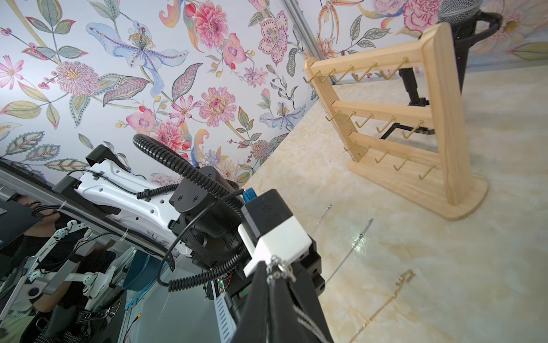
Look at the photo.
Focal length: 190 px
1. the camera and point column 105, row 221 less than 2000 mm apart?
[A] Yes [B] No
A
2. Which is nearest the camera out of point column 408, row 239 and point column 104, row 32?
[A] point column 408, row 239 [B] point column 104, row 32
A
3. how much behind point column 439, row 182 is point column 237, row 68
[A] 397 mm [B] 872 mm [C] 181 mm
A
4. Quick one: depth of point column 124, row 183?
[A] 308 mm [B] 448 mm [C] 650 mm
A
5. How far into the scene is point column 253, row 147, counting from the camera?
[A] 855 mm [B] 1763 mm
A
6. How far apart, point to point, are point column 237, row 68 and point column 253, row 147?
[A] 105 mm [B] 149 mm [C] 211 mm [D] 300 mm
D
